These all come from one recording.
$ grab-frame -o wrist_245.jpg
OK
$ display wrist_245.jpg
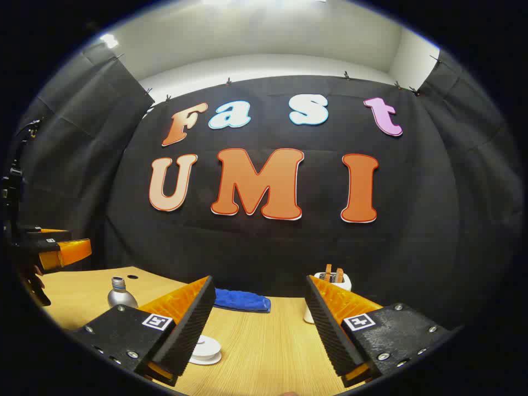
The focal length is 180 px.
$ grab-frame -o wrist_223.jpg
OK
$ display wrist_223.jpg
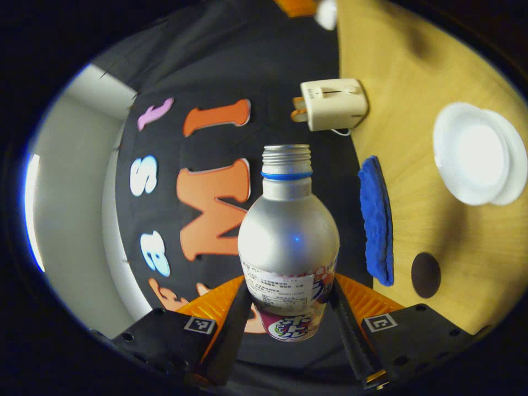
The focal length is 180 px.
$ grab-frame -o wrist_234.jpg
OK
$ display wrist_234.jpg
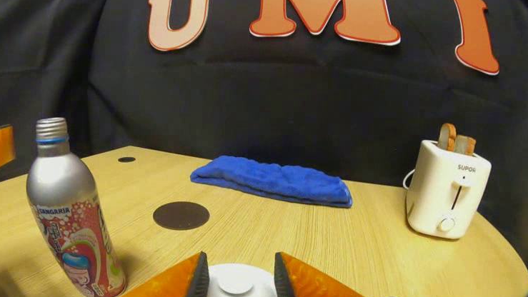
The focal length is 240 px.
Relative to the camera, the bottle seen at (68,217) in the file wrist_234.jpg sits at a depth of 11 centimeters.
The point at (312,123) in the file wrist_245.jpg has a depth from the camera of 71 centimeters.
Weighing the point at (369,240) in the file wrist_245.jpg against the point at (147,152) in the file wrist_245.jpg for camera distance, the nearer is the point at (369,240) in the file wrist_245.jpg.
